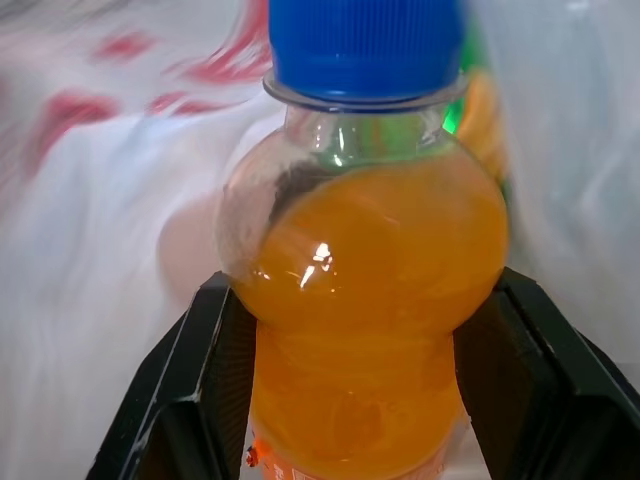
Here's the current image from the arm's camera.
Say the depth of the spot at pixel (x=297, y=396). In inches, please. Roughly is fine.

3 in

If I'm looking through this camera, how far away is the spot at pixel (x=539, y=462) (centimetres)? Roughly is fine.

6 cm

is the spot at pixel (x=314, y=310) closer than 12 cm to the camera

yes

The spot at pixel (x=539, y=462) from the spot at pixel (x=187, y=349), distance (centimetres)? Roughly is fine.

6 cm

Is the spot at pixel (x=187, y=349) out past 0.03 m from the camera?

yes

